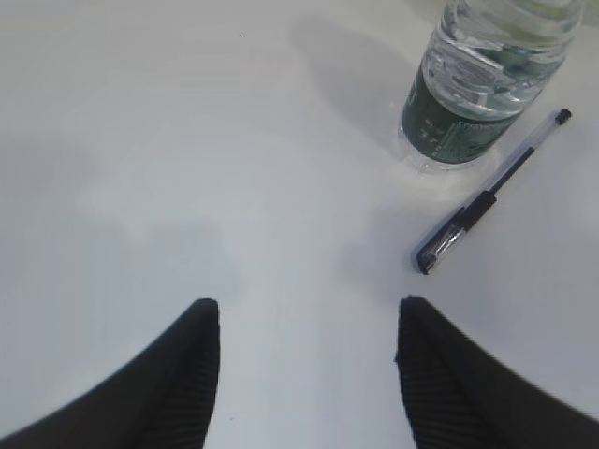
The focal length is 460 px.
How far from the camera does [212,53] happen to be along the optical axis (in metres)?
0.34

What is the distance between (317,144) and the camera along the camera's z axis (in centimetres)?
31.7

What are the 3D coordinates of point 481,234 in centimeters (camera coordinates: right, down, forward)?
(11.6, 1.6, 29.7)

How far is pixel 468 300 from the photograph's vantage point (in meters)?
0.28

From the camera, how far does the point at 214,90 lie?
330 mm

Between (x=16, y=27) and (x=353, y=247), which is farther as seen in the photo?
(x=16, y=27)

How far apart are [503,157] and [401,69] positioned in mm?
93

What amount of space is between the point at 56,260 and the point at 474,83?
0.27 metres

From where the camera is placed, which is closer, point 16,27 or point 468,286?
point 468,286

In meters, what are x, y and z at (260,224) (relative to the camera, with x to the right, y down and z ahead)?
(-0.026, 0.010, 0.301)

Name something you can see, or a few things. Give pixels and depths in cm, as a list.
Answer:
- bottle (487, 76): 20.3 cm

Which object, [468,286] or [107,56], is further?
[107,56]

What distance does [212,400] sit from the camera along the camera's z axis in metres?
0.11

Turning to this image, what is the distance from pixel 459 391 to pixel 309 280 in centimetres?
21.3

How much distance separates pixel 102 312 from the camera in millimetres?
286

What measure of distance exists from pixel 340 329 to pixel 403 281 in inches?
1.98

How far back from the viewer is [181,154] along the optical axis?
0.32 metres

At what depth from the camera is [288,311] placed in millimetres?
285
